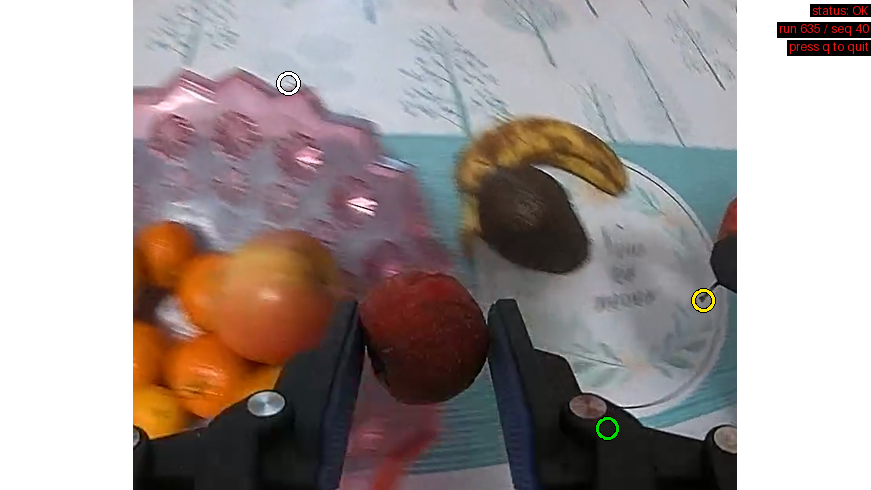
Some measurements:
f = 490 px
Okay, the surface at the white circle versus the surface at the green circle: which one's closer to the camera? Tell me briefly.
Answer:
the surface at the green circle
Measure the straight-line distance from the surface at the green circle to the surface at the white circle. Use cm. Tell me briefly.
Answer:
~35.1 cm
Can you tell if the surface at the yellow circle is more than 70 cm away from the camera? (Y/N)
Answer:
N.
